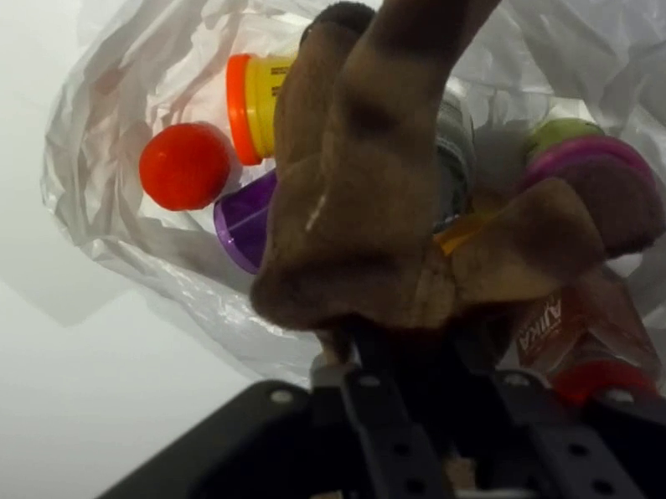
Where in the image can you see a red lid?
(598, 378)

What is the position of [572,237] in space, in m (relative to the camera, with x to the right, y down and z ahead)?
(0.051, -0.003, 0.136)

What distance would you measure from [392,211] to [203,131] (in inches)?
7.22

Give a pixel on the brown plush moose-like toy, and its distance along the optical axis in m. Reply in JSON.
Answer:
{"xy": [374, 193], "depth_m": 0.138}

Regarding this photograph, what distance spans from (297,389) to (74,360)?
35.4 centimetres

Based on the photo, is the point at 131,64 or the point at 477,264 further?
the point at 131,64

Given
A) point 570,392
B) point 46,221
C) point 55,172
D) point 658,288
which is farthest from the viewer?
point 46,221

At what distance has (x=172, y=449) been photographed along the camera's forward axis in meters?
0.102

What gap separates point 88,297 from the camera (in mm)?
396

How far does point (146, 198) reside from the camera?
33.5cm

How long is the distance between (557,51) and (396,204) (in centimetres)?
14.8

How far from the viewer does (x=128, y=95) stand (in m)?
0.295

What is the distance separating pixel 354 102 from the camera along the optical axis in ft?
0.428

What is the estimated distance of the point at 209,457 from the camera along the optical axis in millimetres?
99

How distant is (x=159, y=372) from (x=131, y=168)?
16.3cm

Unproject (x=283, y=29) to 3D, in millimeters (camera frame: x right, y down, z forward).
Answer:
(-23, -100, 282)

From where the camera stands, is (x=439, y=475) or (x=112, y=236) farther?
(x=112, y=236)

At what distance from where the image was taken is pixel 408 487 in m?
0.088

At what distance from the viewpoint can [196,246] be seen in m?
0.338
